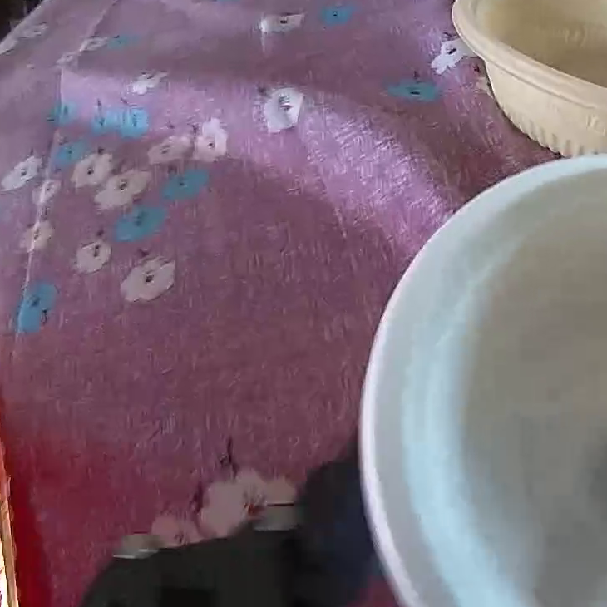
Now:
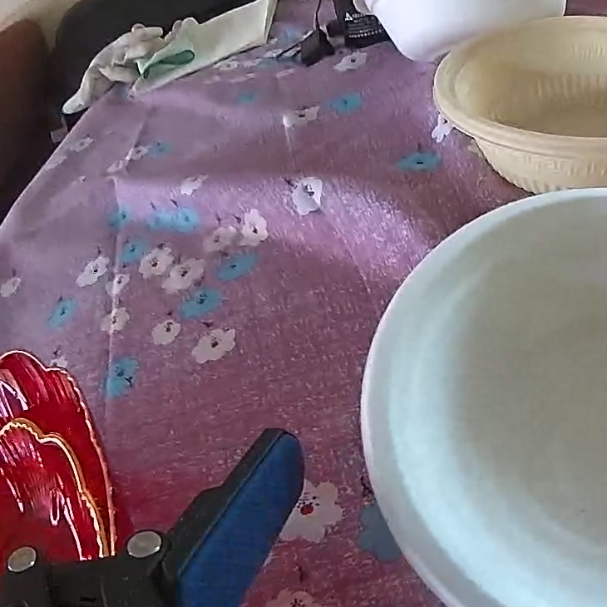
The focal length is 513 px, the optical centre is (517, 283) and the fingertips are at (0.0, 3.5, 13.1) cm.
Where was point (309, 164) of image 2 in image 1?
[287, 74]
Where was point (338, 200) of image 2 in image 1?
[321, 120]
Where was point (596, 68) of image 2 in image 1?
out of view
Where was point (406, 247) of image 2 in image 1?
[402, 189]
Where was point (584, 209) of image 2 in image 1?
out of view
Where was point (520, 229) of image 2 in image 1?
[568, 195]
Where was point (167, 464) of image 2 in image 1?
[81, 428]
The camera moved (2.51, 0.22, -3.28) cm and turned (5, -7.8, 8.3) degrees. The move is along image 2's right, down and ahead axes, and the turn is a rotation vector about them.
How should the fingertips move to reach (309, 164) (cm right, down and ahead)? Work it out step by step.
In image 1: (287, 74)
Lens distortion: too large to triangulate
Depth by eye: about 27.1 cm
Right of the camera: about -11.9 cm
Down from the camera: about -6.8 cm
From the fingertips = (right, down, depth) - fingertips = (-11.9, -6.8, 27.1) - (0.0, 3.5, 13.1) = (-11.9, -10.3, 14.0) cm
Between the fingers? no
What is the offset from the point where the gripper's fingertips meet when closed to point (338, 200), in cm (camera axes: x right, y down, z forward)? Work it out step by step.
In image 1: (321, 120)
Lens distortion: too large to triangulate
Depth by eye: about 21.4 cm
Right of the camera: about -7.9 cm
Down from the camera: about -3.6 cm
From the fingertips = (right, down, depth) - fingertips = (-7.9, -3.6, 21.4) - (0.0, 3.5, 13.1) = (-7.9, -7.1, 8.3) cm
Between the fingers? no
